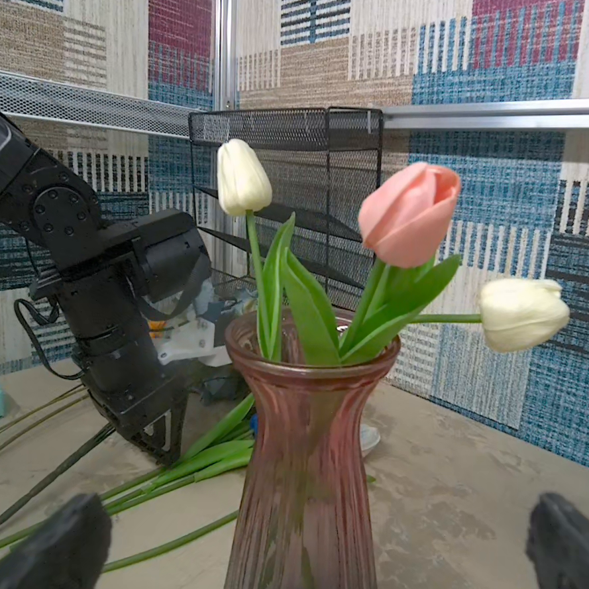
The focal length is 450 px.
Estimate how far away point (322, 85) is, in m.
0.766
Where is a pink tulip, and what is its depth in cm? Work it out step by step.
Location: (406, 213)
Edge pixels: (390, 264), (421, 162)
Apparent size = √((421 − 390)² + (264 − 162)²) = 107 px
Physical size ≈ 4.0 cm
Depth = focal length × physical size ÷ apparent size = 450 × 4.0 ÷ 107 = 16.8 cm
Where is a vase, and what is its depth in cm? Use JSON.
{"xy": [300, 588], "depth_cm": 24.9}
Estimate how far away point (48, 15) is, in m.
0.681
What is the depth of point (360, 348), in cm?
21.7
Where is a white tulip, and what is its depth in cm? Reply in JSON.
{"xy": [521, 306], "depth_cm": 22.2}
